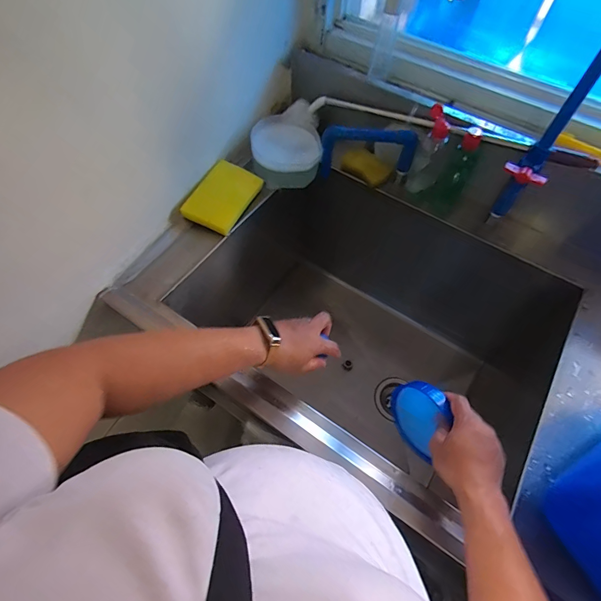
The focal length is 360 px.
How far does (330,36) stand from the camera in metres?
0.772

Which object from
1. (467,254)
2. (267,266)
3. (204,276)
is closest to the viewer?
(204,276)

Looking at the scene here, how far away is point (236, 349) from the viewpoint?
1.429ft

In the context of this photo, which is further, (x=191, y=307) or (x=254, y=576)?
(x=191, y=307)

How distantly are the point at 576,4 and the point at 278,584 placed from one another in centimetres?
97.3

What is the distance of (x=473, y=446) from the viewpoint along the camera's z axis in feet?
1.413

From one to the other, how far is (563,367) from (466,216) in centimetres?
35.2

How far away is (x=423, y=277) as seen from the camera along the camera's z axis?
4.517 ft

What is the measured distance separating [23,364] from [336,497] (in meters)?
0.294

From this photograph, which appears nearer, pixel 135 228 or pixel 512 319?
pixel 135 228

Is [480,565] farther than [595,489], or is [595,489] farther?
[595,489]

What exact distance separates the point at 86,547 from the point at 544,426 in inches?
23.15

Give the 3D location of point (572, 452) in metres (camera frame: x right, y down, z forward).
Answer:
(0.395, 0.221, 0.520)

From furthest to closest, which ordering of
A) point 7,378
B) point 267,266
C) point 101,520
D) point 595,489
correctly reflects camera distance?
1. point 267,266
2. point 595,489
3. point 7,378
4. point 101,520

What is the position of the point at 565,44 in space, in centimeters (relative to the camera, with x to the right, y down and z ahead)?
(50.8, -49.0, 68.7)

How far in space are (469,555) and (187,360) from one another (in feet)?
1.158

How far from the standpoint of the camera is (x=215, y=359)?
1.352 feet

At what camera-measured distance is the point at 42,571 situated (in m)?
0.151

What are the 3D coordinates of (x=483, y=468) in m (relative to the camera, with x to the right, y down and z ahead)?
(0.212, 0.194, 0.415)

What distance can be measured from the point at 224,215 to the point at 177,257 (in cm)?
11.7

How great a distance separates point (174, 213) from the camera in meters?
0.671

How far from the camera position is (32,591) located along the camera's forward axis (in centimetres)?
14.4

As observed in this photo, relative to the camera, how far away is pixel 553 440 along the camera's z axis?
1.717 feet
